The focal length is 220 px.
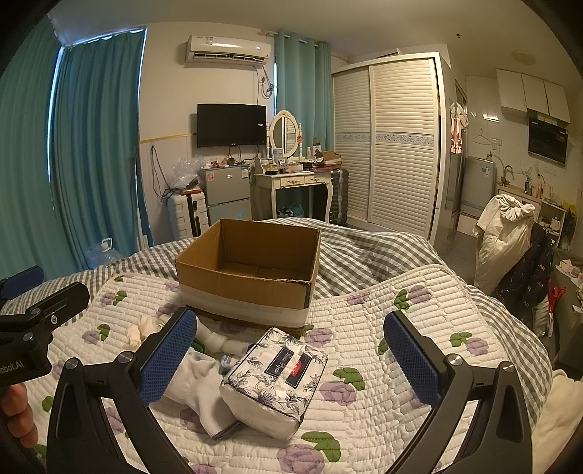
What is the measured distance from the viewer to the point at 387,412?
0.19 meters

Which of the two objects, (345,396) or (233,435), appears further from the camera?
(345,396)

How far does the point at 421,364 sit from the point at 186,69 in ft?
8.01

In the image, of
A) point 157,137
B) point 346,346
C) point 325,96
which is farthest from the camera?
point 325,96

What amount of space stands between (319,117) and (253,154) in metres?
0.99

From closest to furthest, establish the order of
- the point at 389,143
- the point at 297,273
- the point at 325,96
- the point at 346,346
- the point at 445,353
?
the point at 445,353
the point at 346,346
the point at 297,273
the point at 389,143
the point at 325,96

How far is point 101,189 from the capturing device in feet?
4.68

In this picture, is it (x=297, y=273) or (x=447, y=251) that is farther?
(x=447, y=251)

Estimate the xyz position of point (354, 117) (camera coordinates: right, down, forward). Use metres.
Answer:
(0.756, -1.513, 2.284)

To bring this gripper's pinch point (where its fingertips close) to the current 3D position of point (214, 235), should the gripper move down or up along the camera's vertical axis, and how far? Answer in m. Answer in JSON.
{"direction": "up", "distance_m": 0.057}

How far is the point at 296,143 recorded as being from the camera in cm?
233.9

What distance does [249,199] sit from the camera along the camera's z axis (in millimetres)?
1948

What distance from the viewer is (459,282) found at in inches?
13.40

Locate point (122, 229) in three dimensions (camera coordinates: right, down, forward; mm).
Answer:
(-1562, -145, 1671)

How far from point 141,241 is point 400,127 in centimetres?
269.2

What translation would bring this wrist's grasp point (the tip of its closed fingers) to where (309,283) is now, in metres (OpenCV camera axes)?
(0.025, 0.015, 0.169)

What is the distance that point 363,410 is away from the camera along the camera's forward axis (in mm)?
205

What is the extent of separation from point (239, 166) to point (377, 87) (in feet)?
5.63

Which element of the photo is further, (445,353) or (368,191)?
(368,191)

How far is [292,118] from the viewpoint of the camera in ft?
7.15

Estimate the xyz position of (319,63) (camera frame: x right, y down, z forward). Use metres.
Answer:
(0.363, -2.281, 2.135)

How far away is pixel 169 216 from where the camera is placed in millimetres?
1716

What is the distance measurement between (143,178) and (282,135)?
1.47 metres

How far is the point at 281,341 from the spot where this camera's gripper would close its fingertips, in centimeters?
14.1

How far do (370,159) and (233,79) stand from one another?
171.5cm

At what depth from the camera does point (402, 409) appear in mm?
187

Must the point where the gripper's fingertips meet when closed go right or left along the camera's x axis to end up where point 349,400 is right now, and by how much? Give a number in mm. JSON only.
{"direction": "right", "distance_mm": 72}
